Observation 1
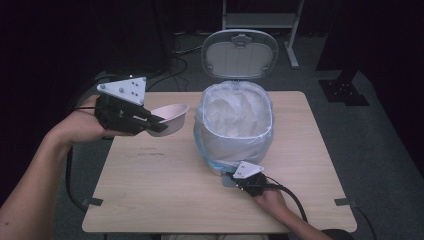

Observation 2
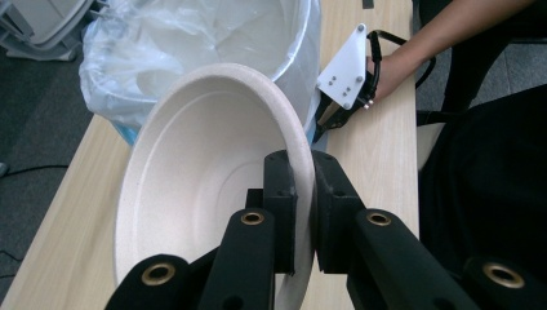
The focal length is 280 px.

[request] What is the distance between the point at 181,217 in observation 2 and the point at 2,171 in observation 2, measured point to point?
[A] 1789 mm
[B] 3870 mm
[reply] [A] 1789 mm
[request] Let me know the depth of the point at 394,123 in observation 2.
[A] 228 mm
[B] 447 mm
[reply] [B] 447 mm
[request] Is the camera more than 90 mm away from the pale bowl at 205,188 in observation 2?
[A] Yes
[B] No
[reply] [A] Yes
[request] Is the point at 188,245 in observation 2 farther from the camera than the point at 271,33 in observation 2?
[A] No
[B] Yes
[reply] [A] No
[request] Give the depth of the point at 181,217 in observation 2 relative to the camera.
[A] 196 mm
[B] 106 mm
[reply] [A] 196 mm
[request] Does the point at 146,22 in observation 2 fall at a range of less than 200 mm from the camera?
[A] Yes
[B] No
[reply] [B] No
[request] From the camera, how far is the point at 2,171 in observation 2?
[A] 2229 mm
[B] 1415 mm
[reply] [B] 1415 mm
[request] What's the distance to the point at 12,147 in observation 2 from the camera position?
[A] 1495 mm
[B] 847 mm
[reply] [A] 1495 mm
